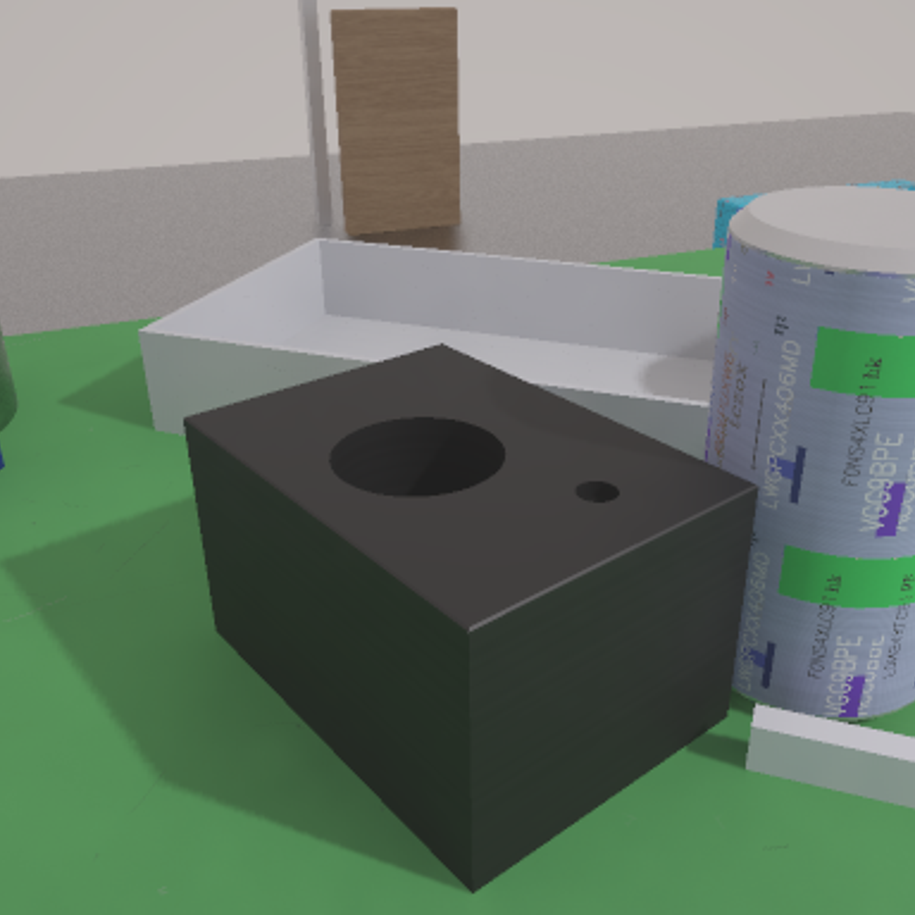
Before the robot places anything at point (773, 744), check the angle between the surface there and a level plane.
89°.

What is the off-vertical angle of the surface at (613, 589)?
0°.

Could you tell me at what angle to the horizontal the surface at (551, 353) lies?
1°.

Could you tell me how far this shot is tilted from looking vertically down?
63°.

